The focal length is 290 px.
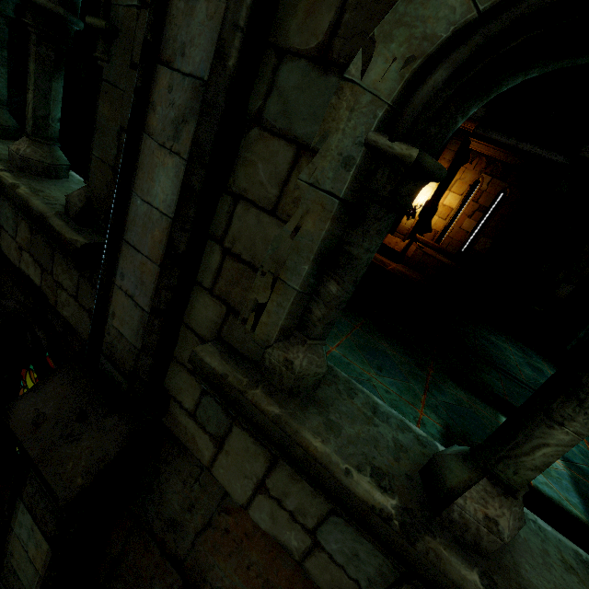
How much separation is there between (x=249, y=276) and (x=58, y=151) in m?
2.40

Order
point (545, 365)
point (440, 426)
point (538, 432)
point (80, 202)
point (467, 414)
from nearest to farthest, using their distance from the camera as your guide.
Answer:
point (538, 432)
point (80, 202)
point (440, 426)
point (467, 414)
point (545, 365)

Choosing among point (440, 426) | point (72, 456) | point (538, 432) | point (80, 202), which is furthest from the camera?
point (440, 426)

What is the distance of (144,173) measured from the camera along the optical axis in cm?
153

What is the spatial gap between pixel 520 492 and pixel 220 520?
5.78 ft

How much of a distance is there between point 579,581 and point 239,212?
2222mm

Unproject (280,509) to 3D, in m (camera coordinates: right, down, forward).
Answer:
(-0.08, 1.23, 1.69)

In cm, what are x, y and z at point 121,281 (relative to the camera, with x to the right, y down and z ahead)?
(-106, -8, 180)

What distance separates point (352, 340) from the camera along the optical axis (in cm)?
450

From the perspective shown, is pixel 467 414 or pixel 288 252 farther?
pixel 467 414

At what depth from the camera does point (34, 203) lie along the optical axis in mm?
2086

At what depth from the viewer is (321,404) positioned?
154cm

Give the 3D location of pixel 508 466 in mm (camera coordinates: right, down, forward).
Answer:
(825, 662, 1136)

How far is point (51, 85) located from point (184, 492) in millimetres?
3227

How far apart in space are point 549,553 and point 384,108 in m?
2.03

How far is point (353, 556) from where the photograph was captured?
59.2 inches

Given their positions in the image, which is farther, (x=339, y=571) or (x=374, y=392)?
(x=374, y=392)

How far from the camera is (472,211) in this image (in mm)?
10984

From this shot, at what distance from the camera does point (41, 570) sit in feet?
7.38

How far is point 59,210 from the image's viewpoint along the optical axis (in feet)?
7.02

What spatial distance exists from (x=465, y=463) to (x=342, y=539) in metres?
0.77

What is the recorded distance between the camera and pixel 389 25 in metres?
1.02

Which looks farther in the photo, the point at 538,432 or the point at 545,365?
the point at 545,365
